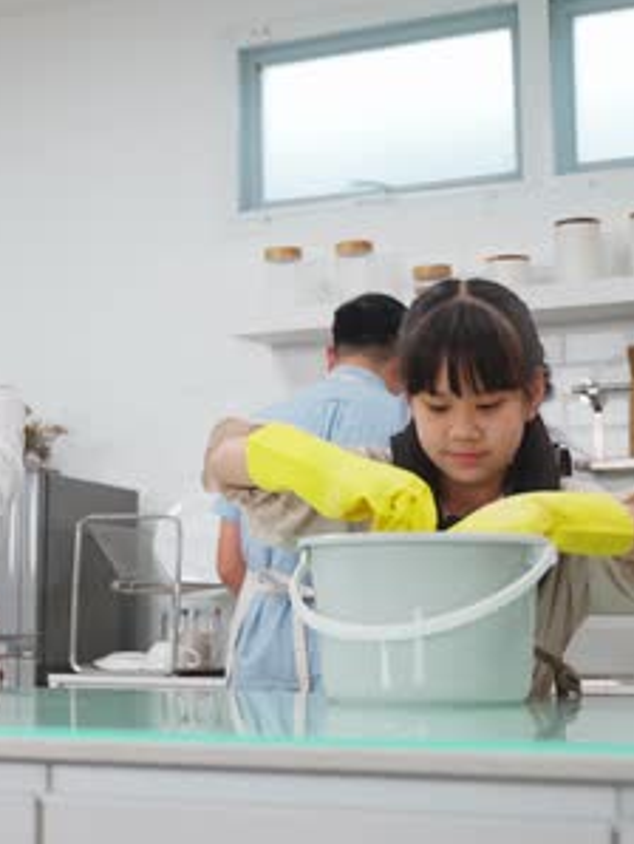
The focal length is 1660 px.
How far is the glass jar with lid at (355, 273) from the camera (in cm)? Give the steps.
Edges: (350, 238), (350, 299)
Actual span ≈ 15.6 cm
Span in pixels = 299 - 238 = 61 px
Distance from the camera = focal length · actual span / span in pixels = 1660 · 15.6 / 61 = 424.5 cm
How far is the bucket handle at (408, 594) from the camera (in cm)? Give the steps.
Edges: (291, 586), (542, 582)
Actual span ≈ 16.4 cm
Span in pixels = √((542 - 291)² + (586 - 582)²) = 251 px
Distance from the camera = focal length · actual span / span in pixels = 1660 · 16.4 / 251 = 108.5 cm
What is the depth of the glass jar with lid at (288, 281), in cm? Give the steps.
Edges: (291, 244), (291, 310)
Actual span ≈ 17.4 cm
Span in pixels = 310 - 244 = 66 px
Distance from the camera = focal length · actual span / span in pixels = 1660 · 17.4 / 66 = 437.6 cm
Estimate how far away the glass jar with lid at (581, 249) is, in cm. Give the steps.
Edges: (578, 216), (578, 281)
Actual span ≈ 15.6 cm
Span in pixels = 281 - 216 = 65 px
Distance from the camera = focal length · actual span / span in pixels = 1660 · 15.6 / 65 = 398.4 cm
